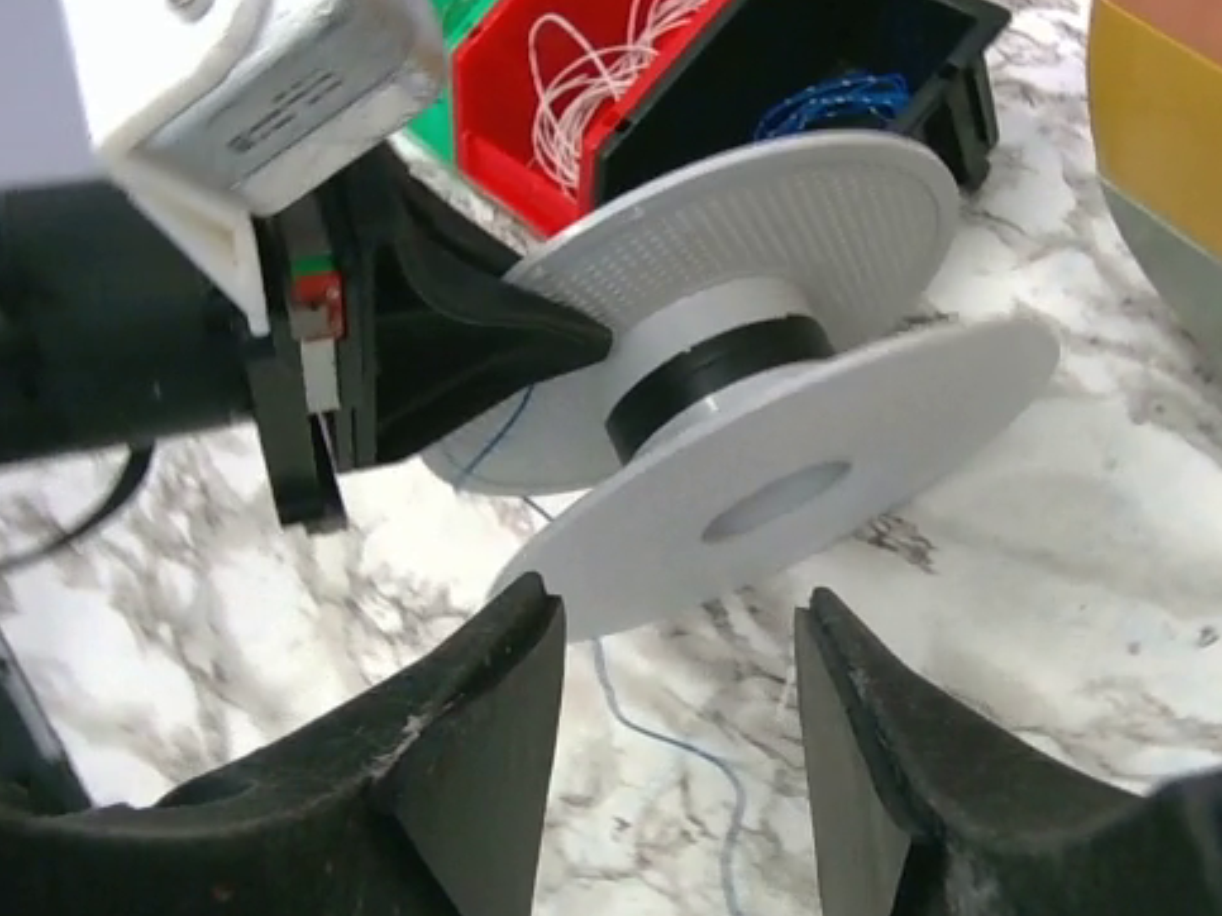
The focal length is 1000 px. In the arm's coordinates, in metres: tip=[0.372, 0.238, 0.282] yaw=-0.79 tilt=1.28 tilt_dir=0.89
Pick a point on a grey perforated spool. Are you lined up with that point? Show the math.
Grey perforated spool: pixel (838, 213)
Spot straight below the gripper: (951, 779)
Gap right in the picture: about 0.006 m (measured in the arm's xy plane; from this camera angle, the point appears left of the landing spot)
Gap up in the picture: about 0.144 m
Picture right, in the arm's axes = (cos(yaw), sin(yaw)) = (cos(-0.79), sin(-0.79)) = (0.704, -0.710)
Picture up, in the arm's axes = (-sin(yaw), cos(yaw)) = (0.710, 0.704)
Move = gap right * picture right + gap up * picture up = 0.006 * (0.704, -0.710) + 0.144 * (0.710, 0.704) = (0.106, 0.097) m
Target = tip + move = (0.372, 0.238) + (0.106, 0.097) = (0.478, 0.335) m
Distance to move = sqrt(0.106^2 + 0.097^2) = 0.144 m
Lined up (within 0.02 m)? 0.144 >= 0.02, so no
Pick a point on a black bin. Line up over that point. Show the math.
Black bin: pixel (826, 11)
Spot straight below the gripper: (951, 779)
Gap right in the picture: about -0.017 m
Gap up in the picture: about 0.348 m
Picture right, in the arm's axes = (cos(yaw), sin(yaw)) = (cos(-0.79), sin(-0.79)) = (0.704, -0.710)
Picture up, in the arm's axes = (-sin(yaw), cos(yaw)) = (0.710, 0.704)
Move = gap right * picture right + gap up * picture up = -0.017 * (0.704, -0.710) + 0.348 * (0.710, 0.704) = (0.235, 0.257) m
Target = tip + move = (0.372, 0.238) + (0.235, 0.257) = (0.607, 0.495) m
Distance to move = sqrt(0.235^2 + 0.257^2) = 0.348 m
Lined up before the move (within 0.02 m)? 0.348 >= 0.02, so no
